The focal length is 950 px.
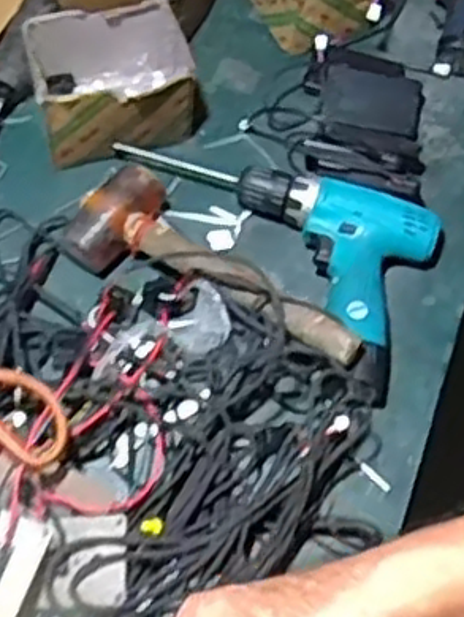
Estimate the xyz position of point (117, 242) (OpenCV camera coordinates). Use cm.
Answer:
(-9.9, -5.8, 82.7)

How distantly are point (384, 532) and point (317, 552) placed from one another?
0.054 m

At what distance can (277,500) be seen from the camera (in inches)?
29.77

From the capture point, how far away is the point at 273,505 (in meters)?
0.755

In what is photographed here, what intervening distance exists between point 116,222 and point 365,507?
0.309 metres

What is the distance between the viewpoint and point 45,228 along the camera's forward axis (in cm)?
86.5

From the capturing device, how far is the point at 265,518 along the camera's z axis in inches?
29.54

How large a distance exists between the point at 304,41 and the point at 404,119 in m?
0.136

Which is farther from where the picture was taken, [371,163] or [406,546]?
[371,163]

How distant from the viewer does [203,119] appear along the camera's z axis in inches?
37.00

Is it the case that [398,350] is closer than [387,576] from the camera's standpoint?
No

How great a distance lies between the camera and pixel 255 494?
0.757 metres

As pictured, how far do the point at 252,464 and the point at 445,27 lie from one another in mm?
515

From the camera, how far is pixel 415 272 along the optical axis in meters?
0.864

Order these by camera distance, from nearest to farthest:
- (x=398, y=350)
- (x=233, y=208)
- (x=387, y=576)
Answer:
(x=387, y=576)
(x=398, y=350)
(x=233, y=208)

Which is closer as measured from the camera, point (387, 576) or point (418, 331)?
point (387, 576)

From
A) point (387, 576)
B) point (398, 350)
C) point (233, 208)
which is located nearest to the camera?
point (387, 576)

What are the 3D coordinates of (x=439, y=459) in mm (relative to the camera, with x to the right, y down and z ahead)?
(366, 262, 1721)

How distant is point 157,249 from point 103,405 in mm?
147

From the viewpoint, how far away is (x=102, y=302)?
0.788m

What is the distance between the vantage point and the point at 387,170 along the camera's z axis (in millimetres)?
868

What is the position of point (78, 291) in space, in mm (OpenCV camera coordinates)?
(-134, -16, 840)

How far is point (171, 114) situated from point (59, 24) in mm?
137
